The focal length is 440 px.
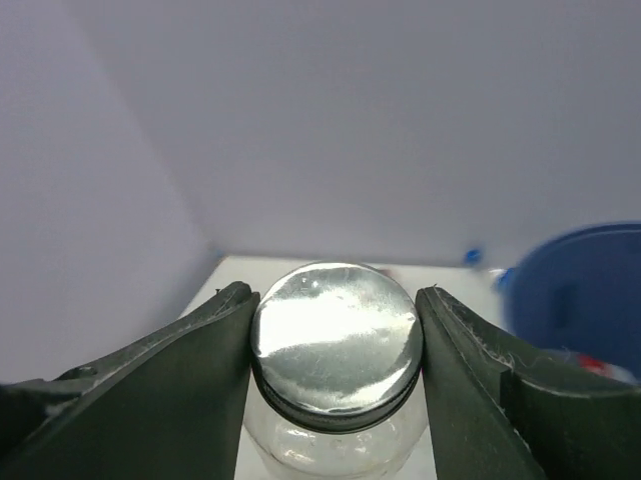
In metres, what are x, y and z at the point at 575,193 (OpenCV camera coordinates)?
(0.400, -0.073, 0.657)

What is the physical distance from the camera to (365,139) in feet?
2.46

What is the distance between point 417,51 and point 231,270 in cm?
62.8

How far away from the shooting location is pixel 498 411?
69 mm

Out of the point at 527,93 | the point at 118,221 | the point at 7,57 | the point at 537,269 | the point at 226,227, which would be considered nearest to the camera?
the point at 537,269

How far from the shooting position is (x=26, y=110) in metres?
0.71

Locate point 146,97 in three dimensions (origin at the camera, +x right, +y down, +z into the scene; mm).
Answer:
(-347, -286, 885)

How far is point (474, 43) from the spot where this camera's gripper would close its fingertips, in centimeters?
55.4

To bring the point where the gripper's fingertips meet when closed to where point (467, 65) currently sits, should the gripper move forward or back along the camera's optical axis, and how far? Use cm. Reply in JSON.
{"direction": "forward", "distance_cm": 45.0}

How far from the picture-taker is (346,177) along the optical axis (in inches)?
32.32

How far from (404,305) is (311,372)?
0.03m

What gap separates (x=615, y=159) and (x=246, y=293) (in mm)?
659

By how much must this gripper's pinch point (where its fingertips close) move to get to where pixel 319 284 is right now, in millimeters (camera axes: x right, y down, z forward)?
(-5, -4, -10)

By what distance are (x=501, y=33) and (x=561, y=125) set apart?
158mm

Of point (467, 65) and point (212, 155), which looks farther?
point (212, 155)

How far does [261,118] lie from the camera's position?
0.81 metres

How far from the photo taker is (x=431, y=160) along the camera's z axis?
722 millimetres

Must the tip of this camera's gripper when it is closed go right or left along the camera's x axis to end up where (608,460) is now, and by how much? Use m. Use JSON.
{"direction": "right", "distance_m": 0.026}

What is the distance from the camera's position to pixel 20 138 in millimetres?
705

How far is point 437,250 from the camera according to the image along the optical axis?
85.0 centimetres

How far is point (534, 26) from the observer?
53.4 cm

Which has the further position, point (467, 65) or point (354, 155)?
point (354, 155)

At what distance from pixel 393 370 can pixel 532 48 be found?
0.58m

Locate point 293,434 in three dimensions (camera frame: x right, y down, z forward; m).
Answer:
(-0.008, 0.058, 0.129)

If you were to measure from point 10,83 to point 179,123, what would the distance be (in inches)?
11.13

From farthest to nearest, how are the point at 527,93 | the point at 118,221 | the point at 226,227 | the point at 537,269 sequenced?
the point at 226,227 > the point at 118,221 > the point at 527,93 > the point at 537,269
